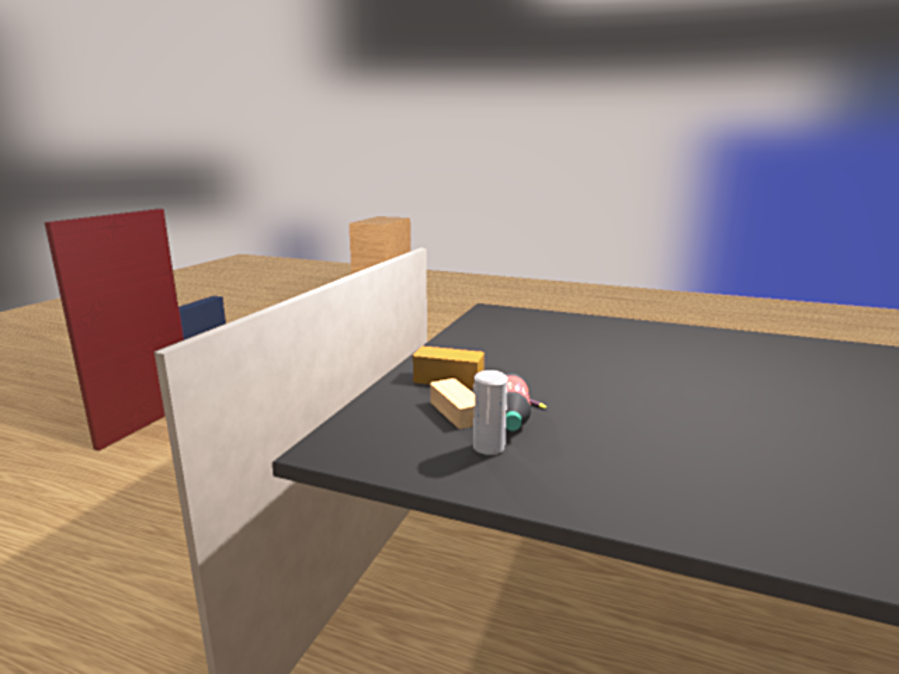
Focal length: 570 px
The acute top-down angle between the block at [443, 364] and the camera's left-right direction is 16 deg.
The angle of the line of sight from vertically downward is 71 deg.
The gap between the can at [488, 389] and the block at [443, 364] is 0.221 meters.
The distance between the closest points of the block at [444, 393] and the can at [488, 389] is 0.056 meters.
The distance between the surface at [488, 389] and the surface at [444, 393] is 0.188 meters.
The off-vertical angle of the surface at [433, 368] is 0 deg.
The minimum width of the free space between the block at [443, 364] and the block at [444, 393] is 0.053 meters.
